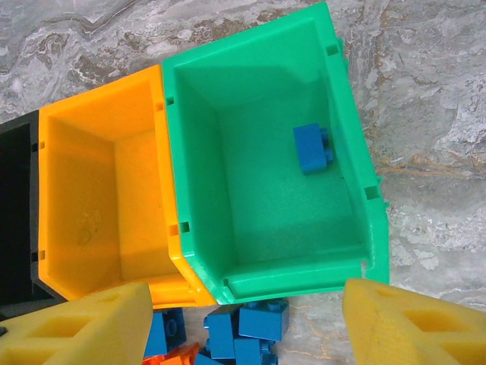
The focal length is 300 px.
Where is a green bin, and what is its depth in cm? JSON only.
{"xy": [304, 274], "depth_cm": 19.5}
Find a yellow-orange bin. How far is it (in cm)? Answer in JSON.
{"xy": [137, 228], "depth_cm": 28.7}
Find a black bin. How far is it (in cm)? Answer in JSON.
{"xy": [15, 228], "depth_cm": 31.8}
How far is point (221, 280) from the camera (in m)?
0.205
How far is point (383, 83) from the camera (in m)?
0.241
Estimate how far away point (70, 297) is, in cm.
23.3
